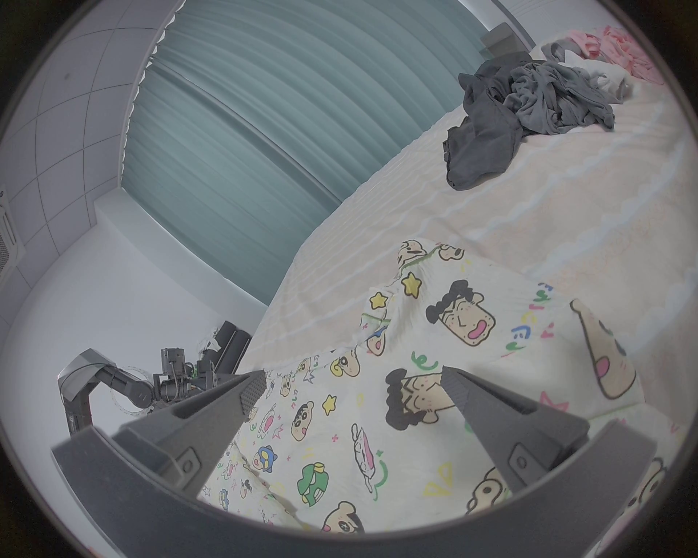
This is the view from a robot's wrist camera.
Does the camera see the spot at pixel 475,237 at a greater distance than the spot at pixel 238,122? No
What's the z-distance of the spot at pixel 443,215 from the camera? Around 0.238 metres
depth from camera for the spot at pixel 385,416 Around 0.126 metres
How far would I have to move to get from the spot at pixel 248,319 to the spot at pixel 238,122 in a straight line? Around 2.010 metres
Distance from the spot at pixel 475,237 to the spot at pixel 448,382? Around 0.145 metres
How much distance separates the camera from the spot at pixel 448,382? Around 0.086 metres
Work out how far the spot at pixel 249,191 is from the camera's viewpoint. Around 1.392 metres
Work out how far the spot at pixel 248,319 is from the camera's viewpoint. Around 2.093 metres
